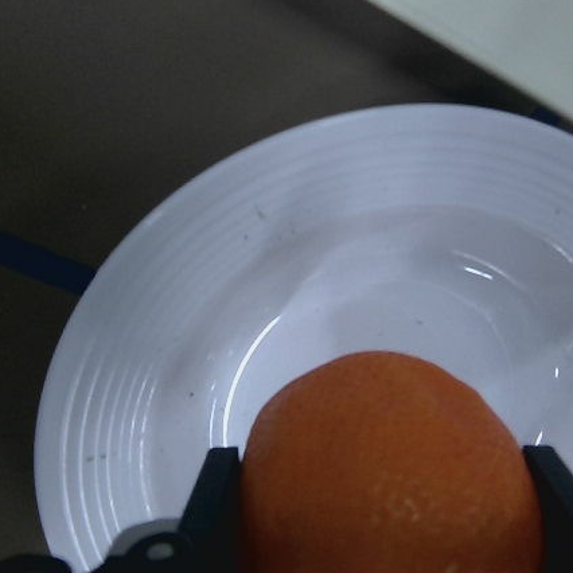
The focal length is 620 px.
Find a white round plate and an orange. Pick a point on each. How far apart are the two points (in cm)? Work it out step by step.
White round plate: pixel (468, 240), depth ~ 19.6 cm
Orange: pixel (382, 466), depth ~ 12.5 cm
Difference across the image ~ 5.7 cm
Depth difference = 19.6 - 12.5 = 7.1 cm
Straight-line distance = sqrt(difference across the image**2 + depth difference**2) = sqrt(5.7**2 + 7.1**2) = 9.1 cm
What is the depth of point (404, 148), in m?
0.170
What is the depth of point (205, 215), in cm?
16.7
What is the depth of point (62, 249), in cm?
19.4
